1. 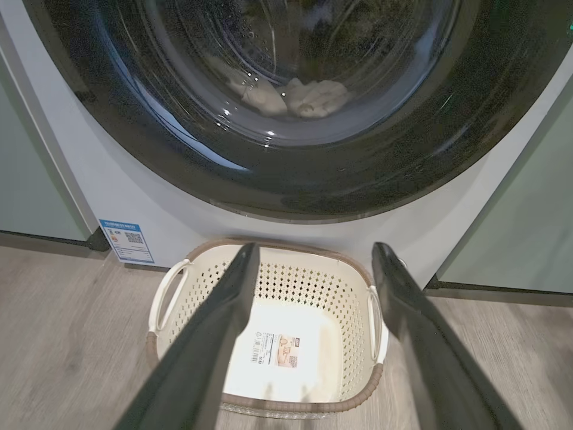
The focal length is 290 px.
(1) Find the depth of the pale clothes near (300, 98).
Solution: Somewhere near 394mm.
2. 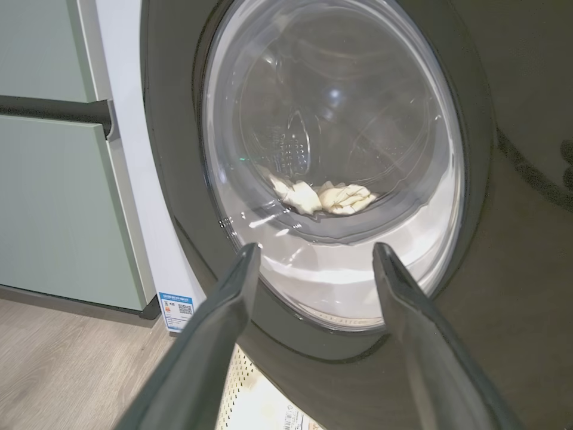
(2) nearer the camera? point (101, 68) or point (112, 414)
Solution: Point (101, 68), by the look of it.
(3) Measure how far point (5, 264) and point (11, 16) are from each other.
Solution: Roughly 494mm in a straight line.
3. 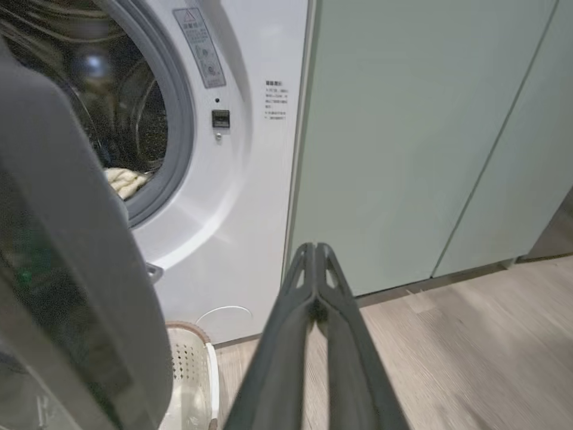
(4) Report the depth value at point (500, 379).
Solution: Its depth is about 609mm.
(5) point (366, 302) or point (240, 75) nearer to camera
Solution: Point (240, 75) is in front.
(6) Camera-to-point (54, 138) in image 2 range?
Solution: Looks like 444mm.
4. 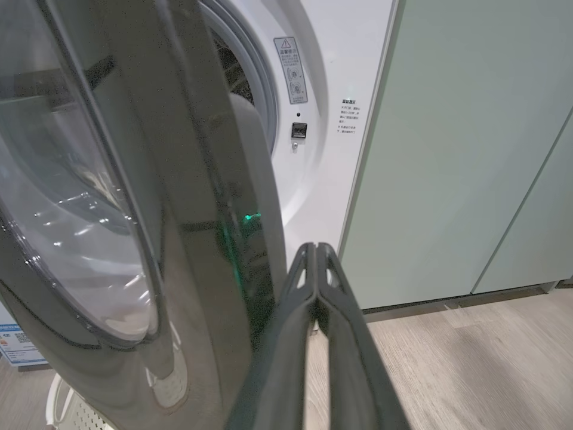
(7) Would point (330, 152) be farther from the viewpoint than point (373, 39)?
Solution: Yes.
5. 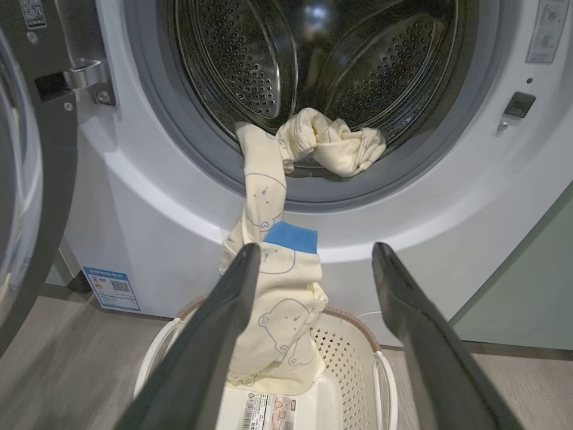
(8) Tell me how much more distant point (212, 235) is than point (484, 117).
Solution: I'd say 129mm.
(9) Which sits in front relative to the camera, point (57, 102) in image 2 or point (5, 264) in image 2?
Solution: Point (57, 102) in image 2 is nearer.
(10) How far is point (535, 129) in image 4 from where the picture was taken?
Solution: Around 474mm.
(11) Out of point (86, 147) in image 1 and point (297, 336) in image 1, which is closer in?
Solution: Point (86, 147) in image 1, I think.
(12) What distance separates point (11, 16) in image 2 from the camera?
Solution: It's about 365mm away.
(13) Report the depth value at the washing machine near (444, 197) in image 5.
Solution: 322mm, roughly.
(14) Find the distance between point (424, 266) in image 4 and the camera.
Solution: The camera is 628mm from point (424, 266) in image 4.
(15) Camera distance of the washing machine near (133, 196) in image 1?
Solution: Around 454mm.
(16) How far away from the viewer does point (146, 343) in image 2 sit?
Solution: About 677mm from the camera.
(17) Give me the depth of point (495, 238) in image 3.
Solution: Around 746mm.
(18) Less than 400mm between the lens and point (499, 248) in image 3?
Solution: No.
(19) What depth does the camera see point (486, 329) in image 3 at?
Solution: 724mm from the camera.
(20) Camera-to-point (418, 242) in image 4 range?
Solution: 575mm.
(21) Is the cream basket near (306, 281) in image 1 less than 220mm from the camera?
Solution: No.
